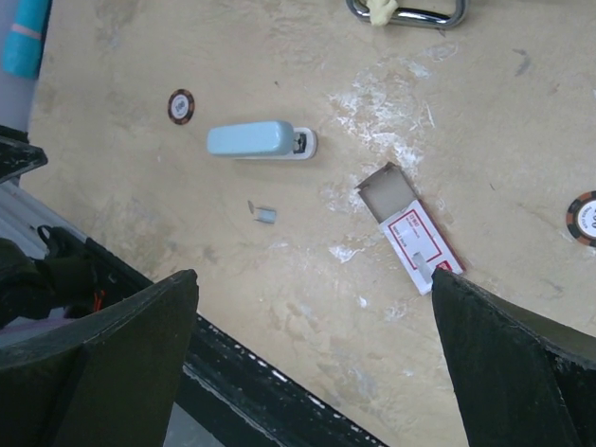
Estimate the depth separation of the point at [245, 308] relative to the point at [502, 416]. 345 mm
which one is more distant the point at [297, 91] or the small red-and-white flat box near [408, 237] the point at [297, 91]
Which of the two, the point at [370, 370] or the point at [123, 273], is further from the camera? the point at [123, 273]
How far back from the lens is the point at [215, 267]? 455 mm
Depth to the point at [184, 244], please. 478 mm
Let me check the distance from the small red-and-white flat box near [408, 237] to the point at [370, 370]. 128 mm
